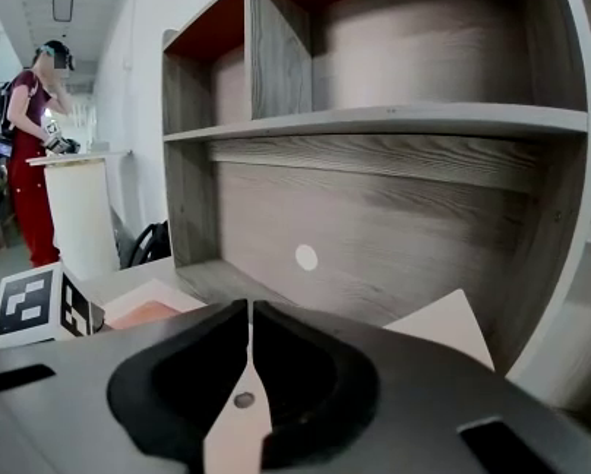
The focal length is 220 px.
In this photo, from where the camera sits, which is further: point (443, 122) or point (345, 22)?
point (345, 22)

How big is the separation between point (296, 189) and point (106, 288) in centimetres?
49.1

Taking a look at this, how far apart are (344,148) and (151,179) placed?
101.0 cm

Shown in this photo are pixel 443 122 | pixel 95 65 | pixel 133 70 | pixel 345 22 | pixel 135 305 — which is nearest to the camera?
pixel 443 122

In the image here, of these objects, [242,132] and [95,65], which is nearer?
[242,132]

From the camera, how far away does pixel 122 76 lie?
1031mm

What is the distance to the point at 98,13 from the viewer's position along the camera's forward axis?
1.110m

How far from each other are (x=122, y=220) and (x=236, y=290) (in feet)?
6.049

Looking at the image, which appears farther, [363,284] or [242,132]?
[363,284]

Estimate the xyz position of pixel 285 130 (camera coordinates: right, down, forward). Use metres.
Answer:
(-0.009, -0.133, 0.258)

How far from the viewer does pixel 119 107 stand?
1160mm

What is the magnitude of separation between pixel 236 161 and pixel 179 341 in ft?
1.471

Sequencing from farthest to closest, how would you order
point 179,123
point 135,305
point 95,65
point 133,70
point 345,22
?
point 95,65
point 133,70
point 179,123
point 135,305
point 345,22

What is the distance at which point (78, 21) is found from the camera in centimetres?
105.6

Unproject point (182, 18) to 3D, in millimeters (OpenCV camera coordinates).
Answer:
(-362, -743, 459)

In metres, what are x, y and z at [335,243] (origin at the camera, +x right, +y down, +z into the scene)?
(0.067, 0.012, 0.377)

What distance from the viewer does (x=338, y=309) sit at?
0.410 meters

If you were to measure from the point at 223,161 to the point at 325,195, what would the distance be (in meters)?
0.282

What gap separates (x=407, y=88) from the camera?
24.0 centimetres

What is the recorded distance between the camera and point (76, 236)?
2.527ft

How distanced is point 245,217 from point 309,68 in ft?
1.112

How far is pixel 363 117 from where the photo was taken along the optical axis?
166mm

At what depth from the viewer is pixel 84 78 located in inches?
82.99
